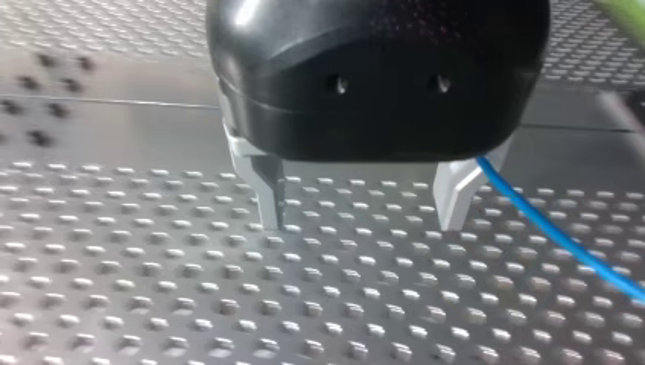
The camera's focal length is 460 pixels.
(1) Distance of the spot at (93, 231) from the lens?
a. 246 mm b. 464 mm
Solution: a
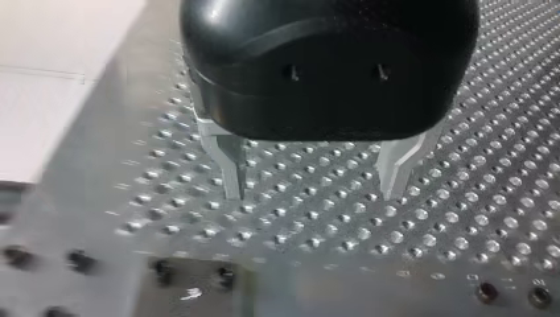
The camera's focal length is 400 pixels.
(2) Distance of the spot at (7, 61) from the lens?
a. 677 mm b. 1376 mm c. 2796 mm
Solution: b
